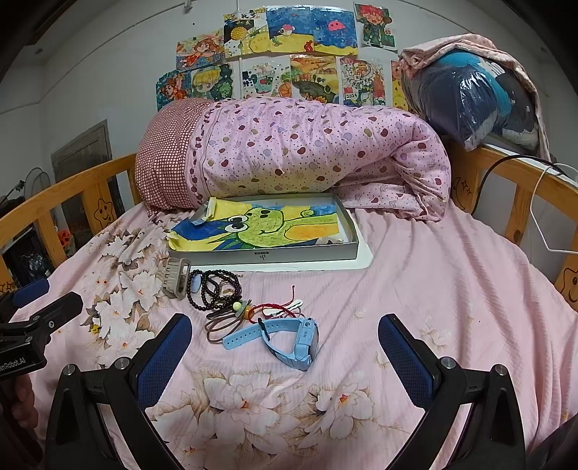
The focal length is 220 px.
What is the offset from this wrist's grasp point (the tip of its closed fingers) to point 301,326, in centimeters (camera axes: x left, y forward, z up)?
(-1.6, 9.5, -4.1)

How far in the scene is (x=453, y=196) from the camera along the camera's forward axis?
0.50m

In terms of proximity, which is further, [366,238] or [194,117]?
[194,117]

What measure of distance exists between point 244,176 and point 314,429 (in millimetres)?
507

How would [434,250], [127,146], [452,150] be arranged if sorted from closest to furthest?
1. [434,250]
2. [452,150]
3. [127,146]

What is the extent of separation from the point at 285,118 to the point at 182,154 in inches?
11.42

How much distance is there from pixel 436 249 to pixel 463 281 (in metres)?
0.10

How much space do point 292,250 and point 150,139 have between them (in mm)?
609

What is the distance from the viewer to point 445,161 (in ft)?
1.30

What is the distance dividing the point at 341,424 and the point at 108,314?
0.37 metres

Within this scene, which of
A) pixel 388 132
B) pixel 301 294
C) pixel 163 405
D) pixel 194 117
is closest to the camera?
pixel 163 405

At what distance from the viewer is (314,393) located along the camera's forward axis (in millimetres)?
174

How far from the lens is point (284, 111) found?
0.52 metres

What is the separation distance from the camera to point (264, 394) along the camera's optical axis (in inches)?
7.02

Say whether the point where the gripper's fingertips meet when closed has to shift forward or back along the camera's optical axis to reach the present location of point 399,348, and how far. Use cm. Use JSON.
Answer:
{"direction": "back", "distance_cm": 4.8}

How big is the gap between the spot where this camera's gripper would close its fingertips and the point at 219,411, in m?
0.12

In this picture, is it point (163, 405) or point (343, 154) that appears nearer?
point (163, 405)

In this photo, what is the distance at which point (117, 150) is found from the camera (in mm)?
1092

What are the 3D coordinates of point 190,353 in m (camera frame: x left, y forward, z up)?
(0.110, 0.223, -0.119)

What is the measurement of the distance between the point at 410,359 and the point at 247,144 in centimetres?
53.0

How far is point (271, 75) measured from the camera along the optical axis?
91.6 centimetres

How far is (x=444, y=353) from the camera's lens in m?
0.18

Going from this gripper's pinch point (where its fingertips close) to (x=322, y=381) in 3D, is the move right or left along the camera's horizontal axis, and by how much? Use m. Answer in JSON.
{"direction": "right", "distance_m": 0.036}

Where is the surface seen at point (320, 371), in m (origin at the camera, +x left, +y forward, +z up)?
(-0.037, 0.200, -0.121)

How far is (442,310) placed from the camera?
0.23m

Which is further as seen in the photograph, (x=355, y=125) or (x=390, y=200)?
(x=390, y=200)

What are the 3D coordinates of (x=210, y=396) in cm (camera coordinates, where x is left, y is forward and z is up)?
(6.9, 16.6, -13.4)
